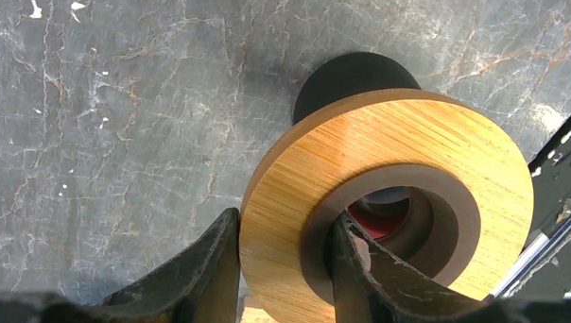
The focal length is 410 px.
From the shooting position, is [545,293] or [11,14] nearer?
[11,14]

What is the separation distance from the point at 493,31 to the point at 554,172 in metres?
0.128

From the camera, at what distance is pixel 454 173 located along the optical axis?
0.123 m

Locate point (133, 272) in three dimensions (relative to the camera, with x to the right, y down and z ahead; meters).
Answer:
(-0.120, 0.088, 0.325)

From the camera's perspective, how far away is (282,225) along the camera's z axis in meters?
0.128

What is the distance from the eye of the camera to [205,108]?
0.281 m

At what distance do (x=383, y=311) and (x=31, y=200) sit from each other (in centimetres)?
30.6

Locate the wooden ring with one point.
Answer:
(413,144)

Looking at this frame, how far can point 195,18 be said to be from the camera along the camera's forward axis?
0.259m

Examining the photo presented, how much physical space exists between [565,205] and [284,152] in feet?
1.040

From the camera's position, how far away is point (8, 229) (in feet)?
0.995

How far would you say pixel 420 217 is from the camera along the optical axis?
15.1 centimetres

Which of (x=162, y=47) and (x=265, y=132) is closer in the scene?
(x=162, y=47)

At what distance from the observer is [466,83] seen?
28.8 centimetres

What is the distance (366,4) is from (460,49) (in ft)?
0.243

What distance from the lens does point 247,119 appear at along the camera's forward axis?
28.6cm

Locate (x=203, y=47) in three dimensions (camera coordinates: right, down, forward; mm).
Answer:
(-53, -74, 266)

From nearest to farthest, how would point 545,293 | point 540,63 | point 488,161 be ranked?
point 488,161 < point 540,63 < point 545,293
